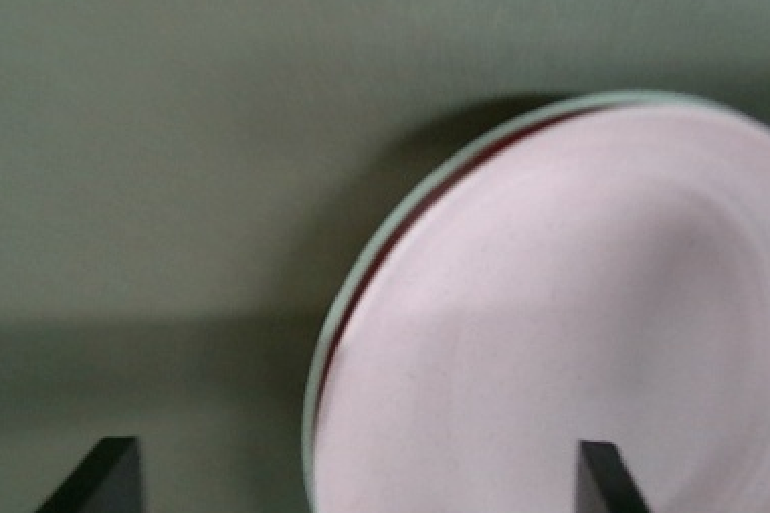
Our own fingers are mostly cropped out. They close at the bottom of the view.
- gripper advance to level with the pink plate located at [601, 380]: 3.6 inches
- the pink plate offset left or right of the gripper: 2.9 inches right
